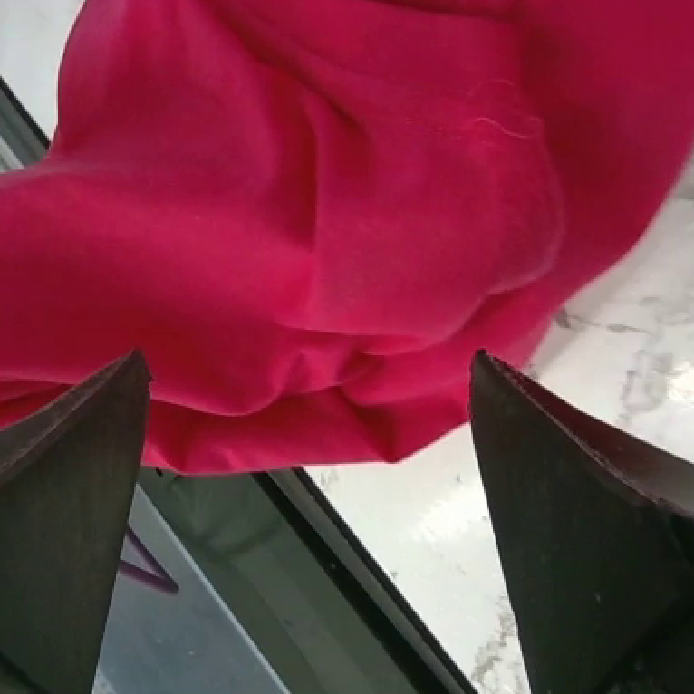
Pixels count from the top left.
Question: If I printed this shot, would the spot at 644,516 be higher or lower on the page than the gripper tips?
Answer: lower

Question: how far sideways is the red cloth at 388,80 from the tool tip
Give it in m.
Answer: right: 0.020

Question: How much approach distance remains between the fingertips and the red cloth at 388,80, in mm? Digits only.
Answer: 61

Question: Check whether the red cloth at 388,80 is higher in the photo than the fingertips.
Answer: yes

